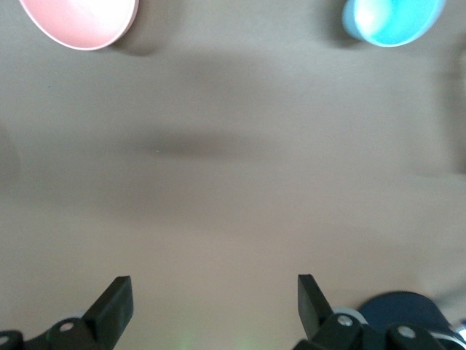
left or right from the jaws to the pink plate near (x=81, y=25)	Left.
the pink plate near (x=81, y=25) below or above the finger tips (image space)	Above.
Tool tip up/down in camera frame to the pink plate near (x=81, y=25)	Up.
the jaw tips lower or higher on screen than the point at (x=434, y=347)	Higher.
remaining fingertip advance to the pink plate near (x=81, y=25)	220 mm.
